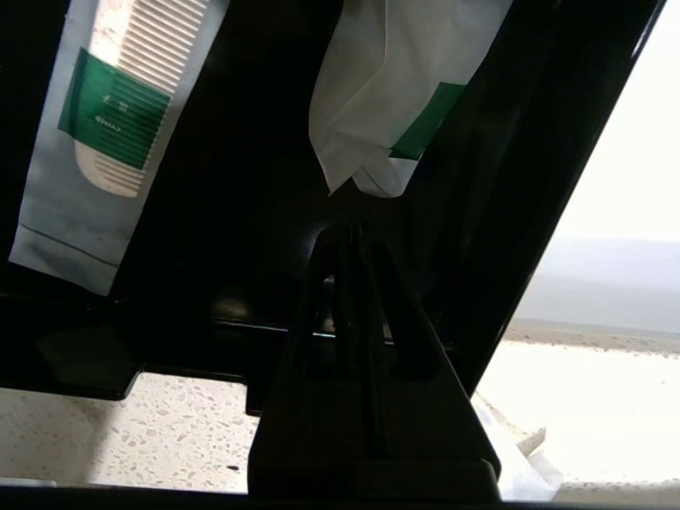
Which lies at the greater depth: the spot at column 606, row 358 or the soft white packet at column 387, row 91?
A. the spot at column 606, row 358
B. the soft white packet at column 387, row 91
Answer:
A
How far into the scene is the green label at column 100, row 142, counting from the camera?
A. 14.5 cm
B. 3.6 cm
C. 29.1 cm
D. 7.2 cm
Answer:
A
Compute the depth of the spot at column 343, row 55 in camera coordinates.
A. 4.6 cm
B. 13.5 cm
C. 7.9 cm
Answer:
B
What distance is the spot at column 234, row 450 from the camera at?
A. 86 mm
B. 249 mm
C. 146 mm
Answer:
B
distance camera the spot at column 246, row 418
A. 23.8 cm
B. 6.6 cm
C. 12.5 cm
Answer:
A
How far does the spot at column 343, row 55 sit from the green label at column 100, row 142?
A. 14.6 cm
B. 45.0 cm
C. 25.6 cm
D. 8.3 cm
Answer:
D
